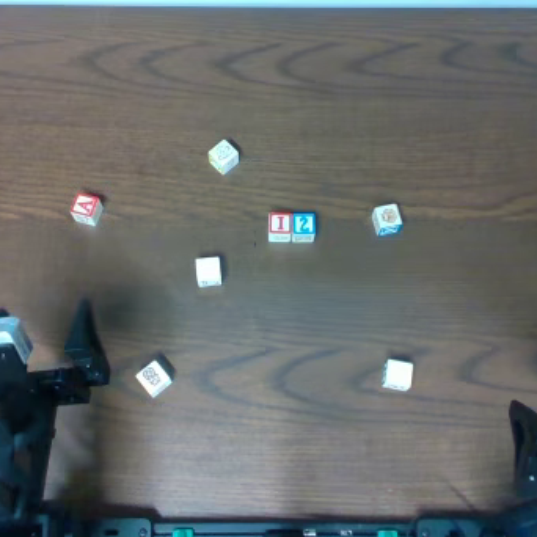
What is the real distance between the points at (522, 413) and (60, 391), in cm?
42.2
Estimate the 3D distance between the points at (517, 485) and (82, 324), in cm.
42.1
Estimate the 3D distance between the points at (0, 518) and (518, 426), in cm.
44.4
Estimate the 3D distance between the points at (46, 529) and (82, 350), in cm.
16.0
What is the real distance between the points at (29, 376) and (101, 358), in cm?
7.5
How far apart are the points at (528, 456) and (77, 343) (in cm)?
41.0
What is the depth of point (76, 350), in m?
0.679
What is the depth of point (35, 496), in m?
0.640
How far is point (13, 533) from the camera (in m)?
0.620
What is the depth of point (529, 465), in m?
0.538
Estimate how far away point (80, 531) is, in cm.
73.3
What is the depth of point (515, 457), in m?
0.576
